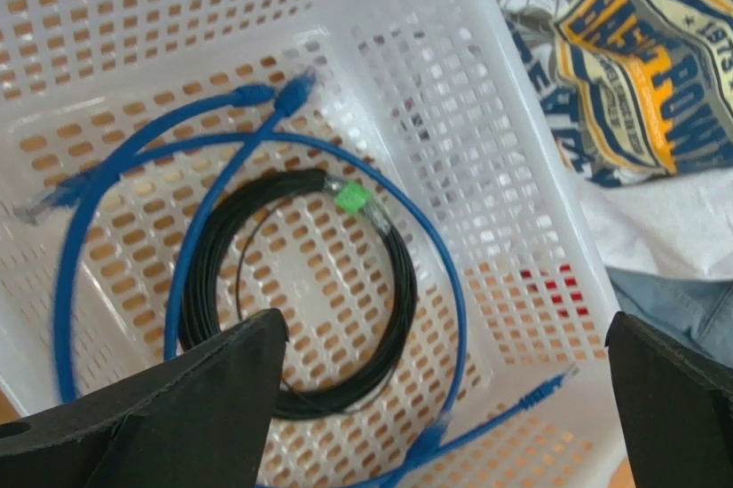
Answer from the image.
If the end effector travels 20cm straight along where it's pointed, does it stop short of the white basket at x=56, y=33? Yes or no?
no
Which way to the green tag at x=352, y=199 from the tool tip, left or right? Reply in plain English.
For alignment with the green tag at x=352, y=199, the direction of travel is left.
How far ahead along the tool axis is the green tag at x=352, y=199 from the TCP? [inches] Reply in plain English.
To be level with the green tag at x=352, y=199, the gripper must still advance 6.4in.
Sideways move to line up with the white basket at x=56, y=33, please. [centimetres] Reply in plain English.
Measured left/right from the fingertips, the white basket at x=56, y=33 sits 15.7cm to the left.
